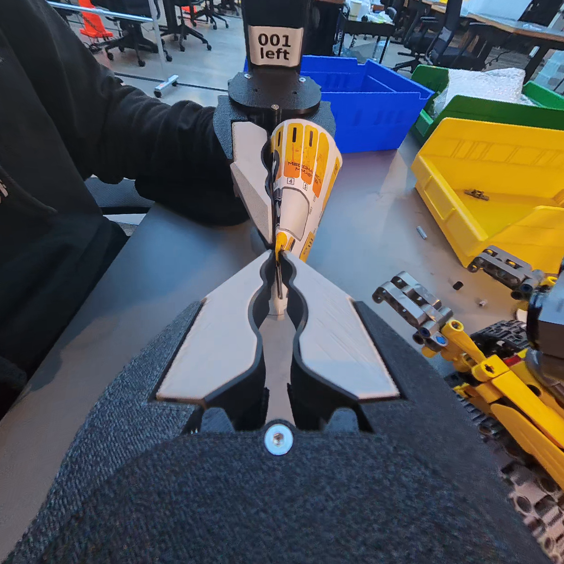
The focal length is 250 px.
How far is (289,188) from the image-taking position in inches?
5.89

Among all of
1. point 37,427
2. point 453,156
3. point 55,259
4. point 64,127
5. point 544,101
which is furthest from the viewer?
point 544,101

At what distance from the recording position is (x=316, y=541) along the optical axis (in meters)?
0.040

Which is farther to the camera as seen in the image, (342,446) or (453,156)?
(453,156)

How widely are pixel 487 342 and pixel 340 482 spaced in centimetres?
24.0

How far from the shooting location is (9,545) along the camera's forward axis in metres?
0.142

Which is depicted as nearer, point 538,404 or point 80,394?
point 538,404

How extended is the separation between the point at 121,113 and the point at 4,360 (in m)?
0.292

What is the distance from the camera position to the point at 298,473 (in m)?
0.048

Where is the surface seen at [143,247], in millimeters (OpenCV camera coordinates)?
(-158, -40, 282)

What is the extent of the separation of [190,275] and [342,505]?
0.252 metres

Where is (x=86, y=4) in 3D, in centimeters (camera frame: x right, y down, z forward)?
(-213.1, -302.5, 264.5)

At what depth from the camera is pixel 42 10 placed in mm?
233

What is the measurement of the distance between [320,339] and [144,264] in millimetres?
251

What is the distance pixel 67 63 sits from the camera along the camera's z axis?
257 mm

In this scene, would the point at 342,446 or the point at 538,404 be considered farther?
the point at 538,404

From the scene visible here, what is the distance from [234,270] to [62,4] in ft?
10.930

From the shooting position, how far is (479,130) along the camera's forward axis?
36.3 cm

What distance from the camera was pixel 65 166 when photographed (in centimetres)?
23.9

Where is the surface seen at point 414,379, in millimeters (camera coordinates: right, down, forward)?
(36, 26, 69)

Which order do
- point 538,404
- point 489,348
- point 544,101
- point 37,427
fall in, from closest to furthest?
point 538,404 → point 37,427 → point 489,348 → point 544,101

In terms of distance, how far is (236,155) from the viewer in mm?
166

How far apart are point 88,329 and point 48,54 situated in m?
0.267
